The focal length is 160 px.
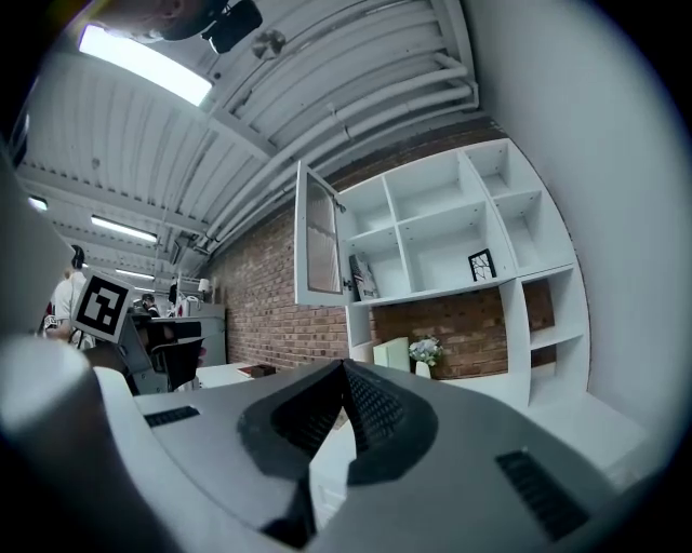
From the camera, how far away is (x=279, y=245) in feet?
5.18

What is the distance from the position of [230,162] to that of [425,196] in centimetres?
200.0

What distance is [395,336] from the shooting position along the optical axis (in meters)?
0.87

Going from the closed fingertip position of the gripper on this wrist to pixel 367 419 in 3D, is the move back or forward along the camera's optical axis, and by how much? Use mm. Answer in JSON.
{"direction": "back", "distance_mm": 33}

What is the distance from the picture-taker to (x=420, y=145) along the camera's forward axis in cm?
100.9

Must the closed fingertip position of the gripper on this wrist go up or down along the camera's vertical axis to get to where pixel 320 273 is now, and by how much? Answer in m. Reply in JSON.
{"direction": "up", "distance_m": 0.063}

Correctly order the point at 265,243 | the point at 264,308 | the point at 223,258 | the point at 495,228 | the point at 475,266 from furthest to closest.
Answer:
the point at 223,258
the point at 265,243
the point at 264,308
the point at 475,266
the point at 495,228

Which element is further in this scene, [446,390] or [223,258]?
[223,258]

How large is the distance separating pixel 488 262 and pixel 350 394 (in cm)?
82.2

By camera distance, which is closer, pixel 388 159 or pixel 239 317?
pixel 388 159

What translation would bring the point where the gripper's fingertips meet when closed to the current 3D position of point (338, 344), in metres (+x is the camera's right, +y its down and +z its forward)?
(-0.042, 0.397, 0.934)

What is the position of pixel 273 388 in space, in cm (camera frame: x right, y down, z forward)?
(-3.6, 5.5, 6.7)

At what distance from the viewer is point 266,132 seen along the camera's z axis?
1.16 meters

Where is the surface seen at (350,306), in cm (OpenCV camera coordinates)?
(2.1, 13.7, 74.5)

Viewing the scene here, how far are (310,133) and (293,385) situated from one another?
1.48 metres

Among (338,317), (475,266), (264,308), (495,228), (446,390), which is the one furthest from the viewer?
(264,308)

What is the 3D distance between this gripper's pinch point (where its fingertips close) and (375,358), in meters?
0.57

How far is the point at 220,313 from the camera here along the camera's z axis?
1832 millimetres

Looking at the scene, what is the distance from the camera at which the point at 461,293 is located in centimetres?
74.4

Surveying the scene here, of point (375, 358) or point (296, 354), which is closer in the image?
point (375, 358)

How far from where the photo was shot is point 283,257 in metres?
1.50

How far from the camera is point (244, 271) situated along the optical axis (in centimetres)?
186.5

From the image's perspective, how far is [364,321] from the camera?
83.9 cm

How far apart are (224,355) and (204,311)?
2.078 ft

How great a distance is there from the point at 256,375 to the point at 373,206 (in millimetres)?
1503

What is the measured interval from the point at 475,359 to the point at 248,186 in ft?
7.16

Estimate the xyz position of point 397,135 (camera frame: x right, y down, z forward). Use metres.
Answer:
(0.436, -1.208, 1.106)
